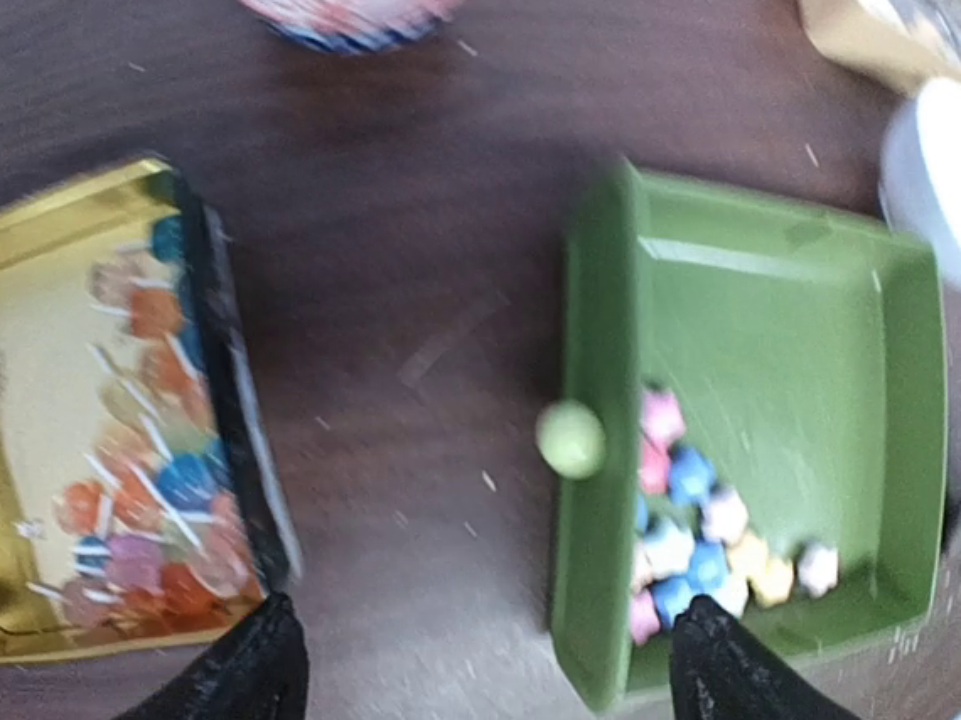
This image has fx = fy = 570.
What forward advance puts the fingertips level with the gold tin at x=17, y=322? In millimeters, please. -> Roughly 119 millimeters.
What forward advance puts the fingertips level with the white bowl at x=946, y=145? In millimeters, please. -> Roughly 187 millimeters.
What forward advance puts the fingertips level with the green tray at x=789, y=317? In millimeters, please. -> Roughly 175 millimeters.
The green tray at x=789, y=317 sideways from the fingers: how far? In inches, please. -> Roughly 5.9 inches right.
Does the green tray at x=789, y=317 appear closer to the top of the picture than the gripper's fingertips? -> Yes.
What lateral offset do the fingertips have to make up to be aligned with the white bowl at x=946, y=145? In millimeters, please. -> 249 millimeters right to line up with the white bowl at x=946, y=145.
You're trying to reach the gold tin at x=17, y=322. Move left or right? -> Should be left.
